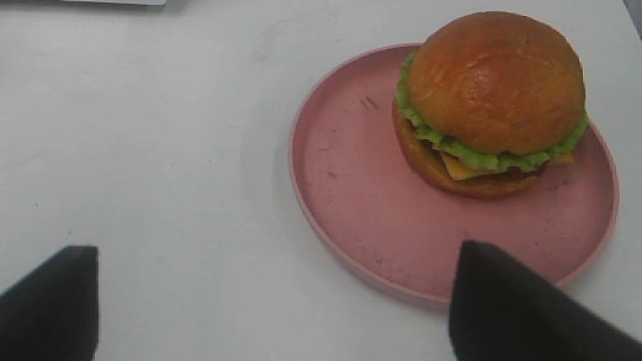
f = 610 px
can u tell if the burger at (492, 104) is left or right of gripper
Tell me briefly. Easy: right.
Measured only along the gripper's pointing direction, how far away from the fingertips is the burger at (492, 104)? Tell me briefly. Roughly 235 millimetres.
